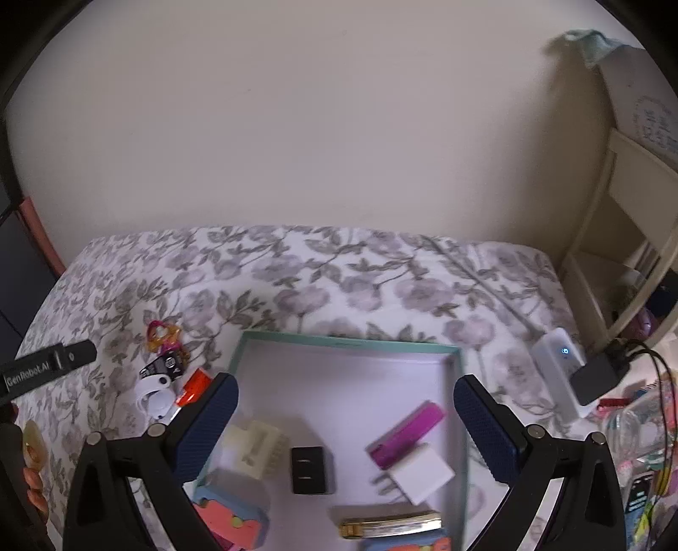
I need the actual distance from the spot at [340, 255] to the spot at [241, 346], not the on-screen one.
0.199m
How far off is the spot at [193, 379] from whoever took this picture?
0.243m
I want the one farther from the camera, the spot at [481, 97] or the spot at [362, 468].
the spot at [481, 97]
In this picture, how far from the camera is the spot at [340, 255]?
0.387m
Which is nearer to the camera, would you say: the spot at [241, 346] or the spot at [482, 167]?
the spot at [241, 346]
Distance, the spot at [408, 134] to the spot at [193, 379]?
0.426m
Estimate how far the spot at [482, 167] lies from the spot at [481, 97] in the physical scene.
0.116m
What's the distance to the spot at [408, 134] from the camera position?
0.319m
